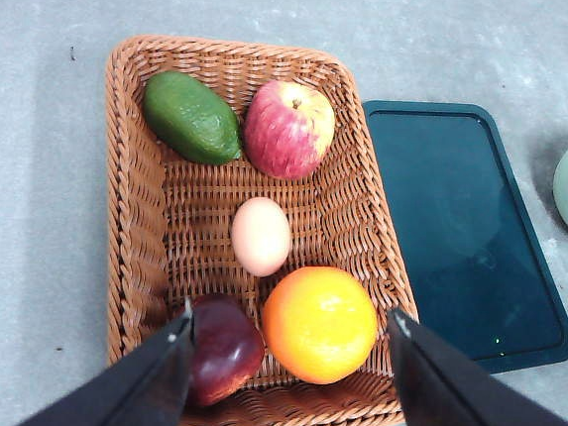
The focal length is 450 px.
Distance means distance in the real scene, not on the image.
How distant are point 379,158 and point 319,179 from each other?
79mm

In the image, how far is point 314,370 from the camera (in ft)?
0.923

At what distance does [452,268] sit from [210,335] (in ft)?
0.795

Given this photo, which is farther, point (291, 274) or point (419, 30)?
point (419, 30)

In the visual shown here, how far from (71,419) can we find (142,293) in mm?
222

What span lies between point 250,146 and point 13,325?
0.206 metres

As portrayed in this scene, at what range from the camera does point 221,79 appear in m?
0.382

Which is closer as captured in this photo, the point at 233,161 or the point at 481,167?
the point at 233,161

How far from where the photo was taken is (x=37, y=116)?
0.372 metres

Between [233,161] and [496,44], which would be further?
[496,44]

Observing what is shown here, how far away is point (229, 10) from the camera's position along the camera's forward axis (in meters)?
0.472

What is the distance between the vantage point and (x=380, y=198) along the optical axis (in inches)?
13.57

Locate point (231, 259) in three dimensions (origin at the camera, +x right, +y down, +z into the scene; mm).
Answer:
(-41, 36, 351)

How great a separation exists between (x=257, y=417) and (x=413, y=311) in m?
0.126

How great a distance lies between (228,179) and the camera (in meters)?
0.378

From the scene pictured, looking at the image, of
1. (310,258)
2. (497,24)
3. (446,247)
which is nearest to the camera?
(310,258)

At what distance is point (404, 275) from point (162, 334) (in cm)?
24.3

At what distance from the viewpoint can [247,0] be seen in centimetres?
48.5

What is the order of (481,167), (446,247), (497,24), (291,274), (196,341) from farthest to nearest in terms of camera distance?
(497,24) → (481,167) → (446,247) → (291,274) → (196,341)

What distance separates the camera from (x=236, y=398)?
0.303 m

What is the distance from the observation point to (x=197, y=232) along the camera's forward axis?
35.2cm

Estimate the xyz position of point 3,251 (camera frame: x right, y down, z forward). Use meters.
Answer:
(-0.197, 0.027, 0.324)

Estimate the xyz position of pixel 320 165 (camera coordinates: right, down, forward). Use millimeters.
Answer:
(32, -42, 397)
